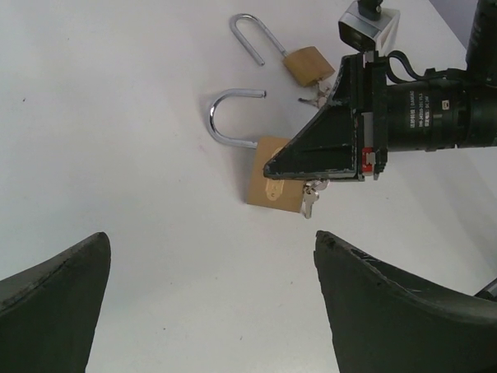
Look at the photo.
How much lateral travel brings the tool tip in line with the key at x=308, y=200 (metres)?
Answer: right 0.091 m
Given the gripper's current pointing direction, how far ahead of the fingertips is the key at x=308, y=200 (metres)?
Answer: 0.132 m
